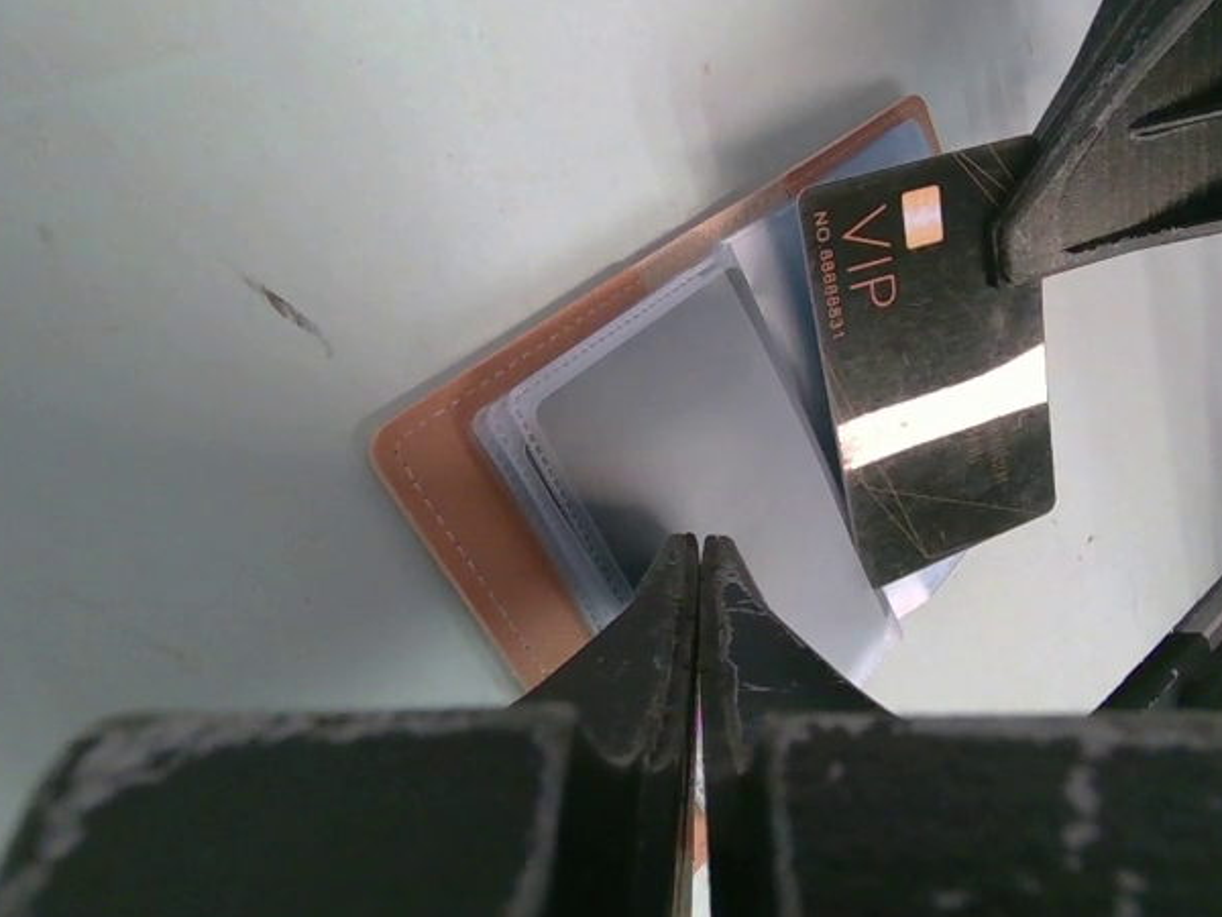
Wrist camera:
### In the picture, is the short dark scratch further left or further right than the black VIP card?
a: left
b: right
a

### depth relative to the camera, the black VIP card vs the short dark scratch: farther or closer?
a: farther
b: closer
a

